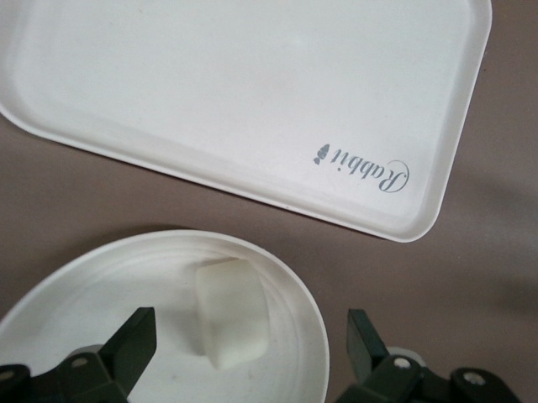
The z-distance from the camera to the plate at (92, 319) is 0.187 meters.
The estimate for the length of the small pale bun at (231, 324) is 0.060 meters.
The breadth of the small pale bun at (231, 324) is about 0.041 meters.
Between the small pale bun at (231, 324) and the plate at (92, 319), the distance is 0.081 meters.
Seen from the camera, the tray at (211, 101) lies at a depth of 0.199 meters.
